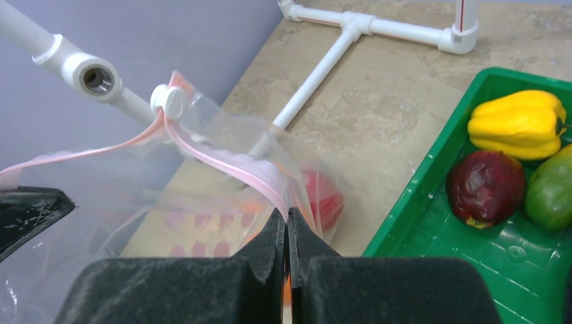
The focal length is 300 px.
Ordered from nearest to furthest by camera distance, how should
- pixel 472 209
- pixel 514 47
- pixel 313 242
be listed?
pixel 313 242 → pixel 472 209 → pixel 514 47

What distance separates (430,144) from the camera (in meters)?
0.411

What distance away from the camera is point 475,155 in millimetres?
314

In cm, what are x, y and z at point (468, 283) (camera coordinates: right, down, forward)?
(2.0, 1.3, 3.2)

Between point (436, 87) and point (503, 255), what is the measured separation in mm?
254

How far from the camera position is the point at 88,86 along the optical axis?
0.266m

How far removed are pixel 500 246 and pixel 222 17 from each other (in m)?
0.609

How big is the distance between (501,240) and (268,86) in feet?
1.534

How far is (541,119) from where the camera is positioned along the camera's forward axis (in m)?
0.300

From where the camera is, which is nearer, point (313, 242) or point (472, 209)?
point (313, 242)

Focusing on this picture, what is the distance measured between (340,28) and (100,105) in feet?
1.529

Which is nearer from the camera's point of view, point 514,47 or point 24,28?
point 24,28

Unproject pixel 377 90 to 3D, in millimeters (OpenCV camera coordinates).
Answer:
(153, -119, 490)

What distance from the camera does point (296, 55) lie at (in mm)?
615

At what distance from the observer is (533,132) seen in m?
0.302

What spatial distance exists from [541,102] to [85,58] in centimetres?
45.0

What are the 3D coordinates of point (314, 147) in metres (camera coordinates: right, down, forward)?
(0.047, -0.025, 0.493)

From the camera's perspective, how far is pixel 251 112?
59.6cm

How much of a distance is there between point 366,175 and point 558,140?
216 mm

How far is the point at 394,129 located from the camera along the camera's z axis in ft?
1.462

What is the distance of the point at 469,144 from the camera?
0.379 metres

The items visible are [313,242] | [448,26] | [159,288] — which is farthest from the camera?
[448,26]

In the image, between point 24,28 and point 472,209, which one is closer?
point 24,28
